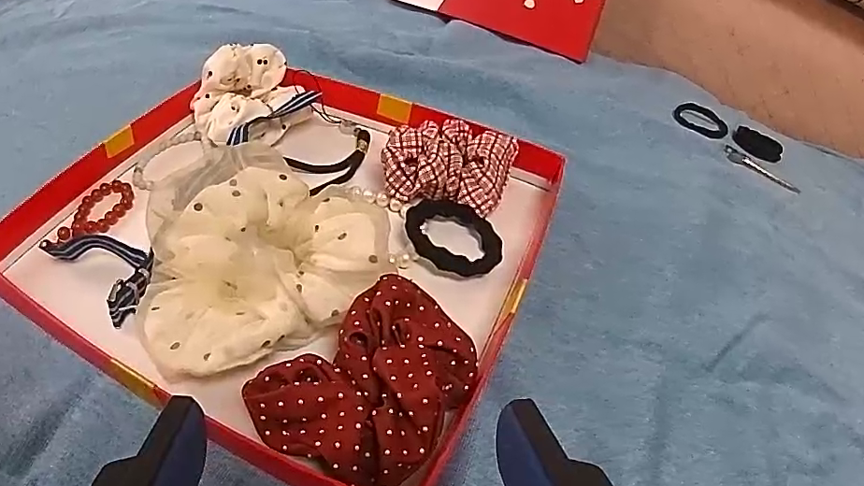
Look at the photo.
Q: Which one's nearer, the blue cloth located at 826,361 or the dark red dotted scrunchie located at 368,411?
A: dark red dotted scrunchie
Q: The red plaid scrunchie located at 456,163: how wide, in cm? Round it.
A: 8
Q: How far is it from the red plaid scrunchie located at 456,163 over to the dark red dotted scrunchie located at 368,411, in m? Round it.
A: 0.18
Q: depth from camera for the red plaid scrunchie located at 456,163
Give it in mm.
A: 339
